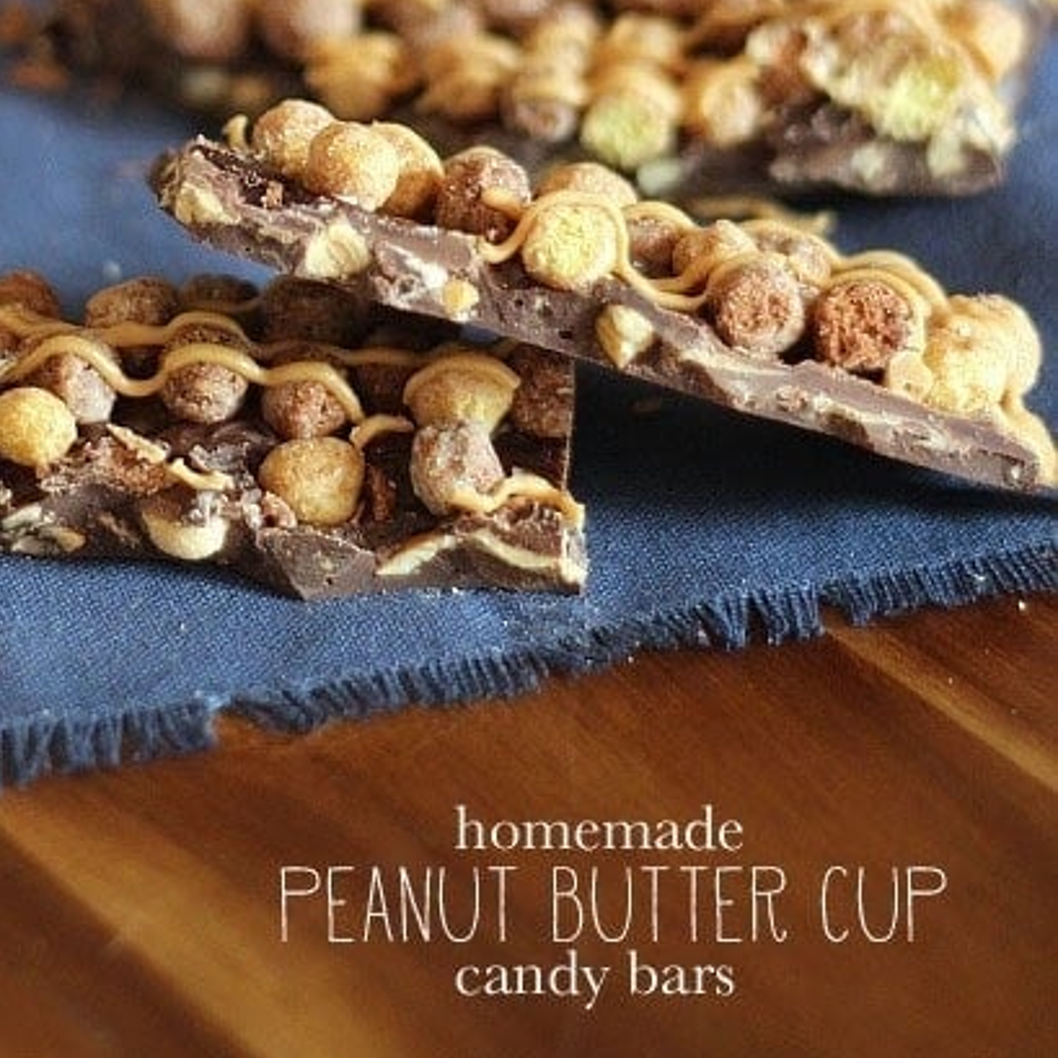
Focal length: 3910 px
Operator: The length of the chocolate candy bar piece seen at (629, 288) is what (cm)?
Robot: 10.5
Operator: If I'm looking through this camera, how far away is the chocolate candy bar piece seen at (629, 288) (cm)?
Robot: 44.1
